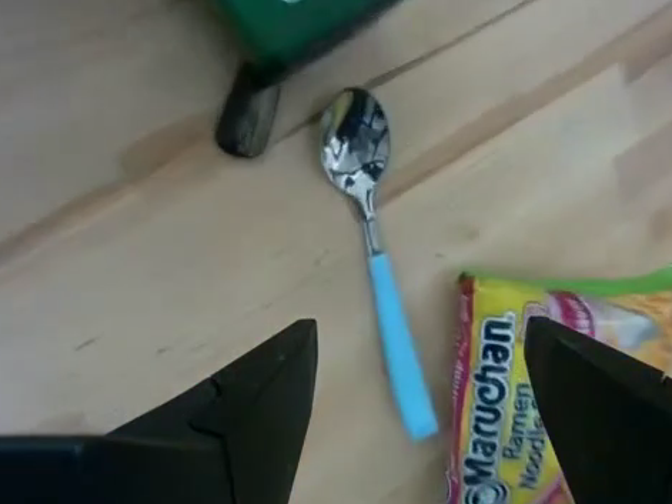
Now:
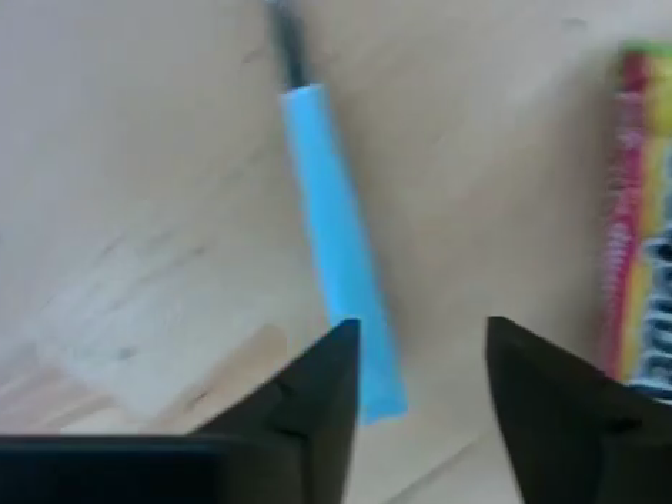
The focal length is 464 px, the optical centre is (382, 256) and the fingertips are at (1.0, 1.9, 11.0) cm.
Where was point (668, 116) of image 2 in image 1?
[480, 309]
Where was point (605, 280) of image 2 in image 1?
[452, 394]
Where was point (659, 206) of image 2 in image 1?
[478, 353]
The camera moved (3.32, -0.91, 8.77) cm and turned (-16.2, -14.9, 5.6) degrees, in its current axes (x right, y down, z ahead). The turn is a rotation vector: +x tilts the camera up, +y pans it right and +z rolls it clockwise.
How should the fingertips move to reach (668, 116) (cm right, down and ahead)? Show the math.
Match in image 1: (480, 309)
Lens distortion: small
Corrected for the turn = (480, 309) rotated by (16.2, 14.9, -5.6) degrees = (618, 158)
Parallax in x = 618 - 668 = -50 px
Pixels from centre = 618 - 382 = 236 px
Depth = (focal length * move right - pixels from centre * move ahead) / parallax = (464 * 3.32 - 236 * 8.77) / (-50) = (1540.48 - 2069.72) / (-50) = -529.24 / (-50) = 10.6 cm
Right of the camera = (x - centre x) * depth / focal length = (668 - 382) * 10.6 / 464 = 6.5 cm
Down from the camera = (y - centre y) * depth / focal length = (116 - 256) * 10.6 / 464 = -3.2 cm
Offset = (right, down, depth) - fingertips = (6.5, -3.2, 10.6) - (1.0, 1.9, 11.0) = (5.5, -5.1, -0.4) cm
Between the fingers? no
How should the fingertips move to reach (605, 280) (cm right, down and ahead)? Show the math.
Match in image 1: (452, 394)
Lens distortion: small
Corrected for the turn = (452, 394) rotated by (16.2, 14.9, -5.6) degrees = (586, 250)
Parallax in y = 250 - 280 = -30 px
Pixels from centre = 250 - 256 = -6 px
Depth = (focal length * move down - pixels from centre * move ahead) / parallax = (464 * (-0.91) - (-6) * 8.77) / (-30) = (-422.24 - (-52.62)) / (-30) = -369.62 / (-30) = 12.3 cm
Right of the camera = (x - centre x) * depth / focal length = (605 - 382) * 12.3 / 464 = 5.9 cm
Down from the camera = (y - centre y) * depth / focal length = (280 - 256) * 12.3 / 464 = 0.6 cm
Offset = (right, down, depth) - fingertips = (5.9, 0.6, 12.3) - (1.0, 1.9, 11.0) = (4.9, -1.3, 1.3) cm
Between the fingers? no
